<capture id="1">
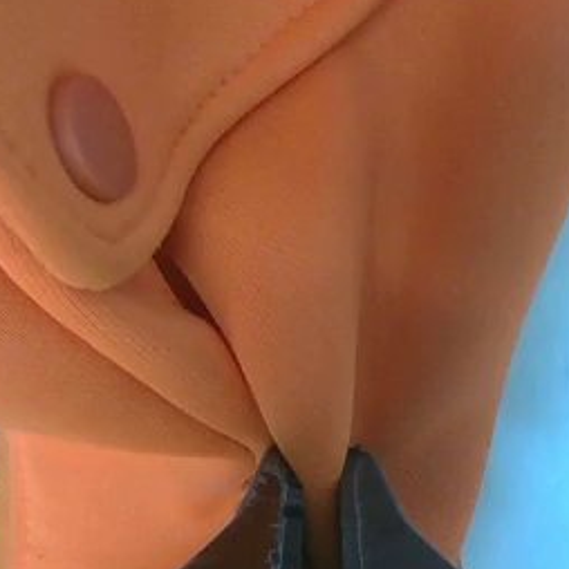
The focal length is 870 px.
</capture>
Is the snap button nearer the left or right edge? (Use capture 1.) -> left
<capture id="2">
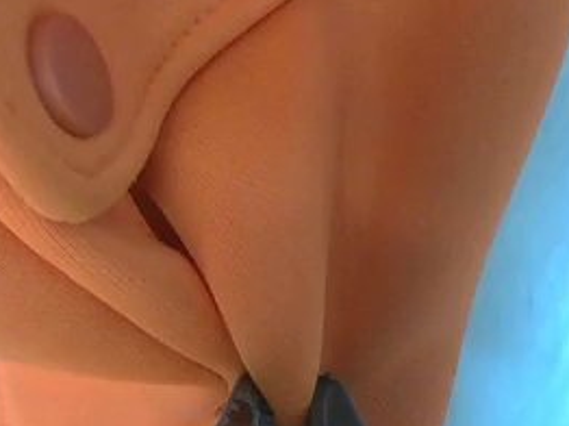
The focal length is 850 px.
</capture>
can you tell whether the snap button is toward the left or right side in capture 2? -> left
